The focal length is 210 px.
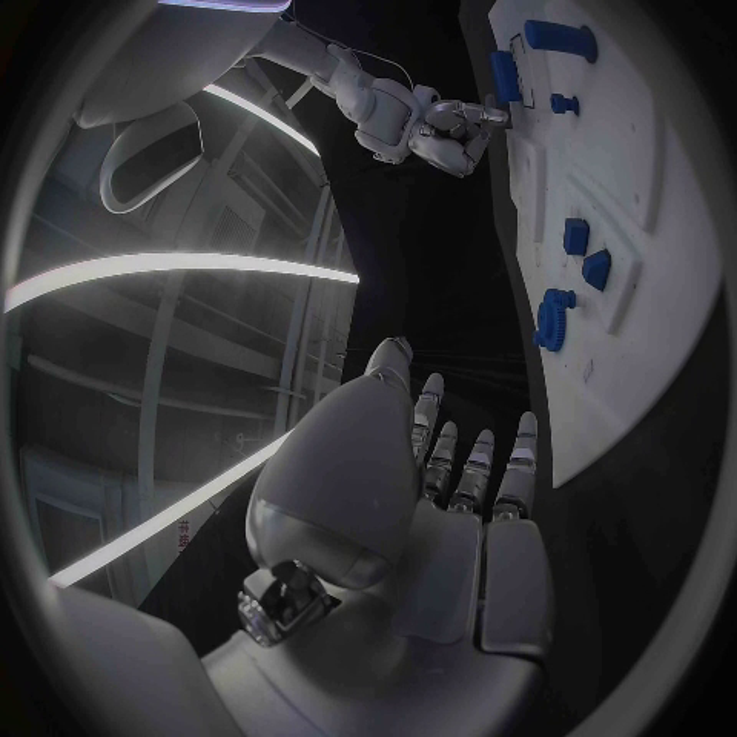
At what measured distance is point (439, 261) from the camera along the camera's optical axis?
1073 millimetres

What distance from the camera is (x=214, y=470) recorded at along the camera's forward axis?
1.795m

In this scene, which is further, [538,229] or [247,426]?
[247,426]

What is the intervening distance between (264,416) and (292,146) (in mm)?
2641

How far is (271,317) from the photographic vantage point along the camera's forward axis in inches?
81.96

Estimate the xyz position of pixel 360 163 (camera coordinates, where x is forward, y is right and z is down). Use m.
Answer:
(1.061, -0.072, -1.042)

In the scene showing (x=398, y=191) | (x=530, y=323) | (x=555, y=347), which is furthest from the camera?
(x=398, y=191)

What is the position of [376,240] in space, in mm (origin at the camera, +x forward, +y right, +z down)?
(1271, 36, -688)

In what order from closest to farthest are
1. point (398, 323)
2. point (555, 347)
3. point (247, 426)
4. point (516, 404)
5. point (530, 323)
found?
point (555, 347)
point (530, 323)
point (516, 404)
point (398, 323)
point (247, 426)

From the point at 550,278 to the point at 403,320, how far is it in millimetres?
1227

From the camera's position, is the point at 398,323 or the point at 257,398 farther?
the point at 257,398

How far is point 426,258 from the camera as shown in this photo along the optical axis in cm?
112.1

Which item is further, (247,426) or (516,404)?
(247,426)

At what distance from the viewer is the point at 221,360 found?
64.30 inches

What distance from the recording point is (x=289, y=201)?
2091 millimetres

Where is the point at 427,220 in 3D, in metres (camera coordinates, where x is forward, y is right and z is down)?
(1.013, 0.310, -0.665)

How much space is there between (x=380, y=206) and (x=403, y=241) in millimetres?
238

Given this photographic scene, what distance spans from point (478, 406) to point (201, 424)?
2.409 m

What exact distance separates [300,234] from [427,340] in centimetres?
194.9

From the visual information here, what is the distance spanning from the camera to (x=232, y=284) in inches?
68.69

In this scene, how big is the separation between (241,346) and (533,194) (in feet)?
7.129

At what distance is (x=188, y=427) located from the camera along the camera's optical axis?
1587mm

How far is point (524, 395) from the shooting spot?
0.792m
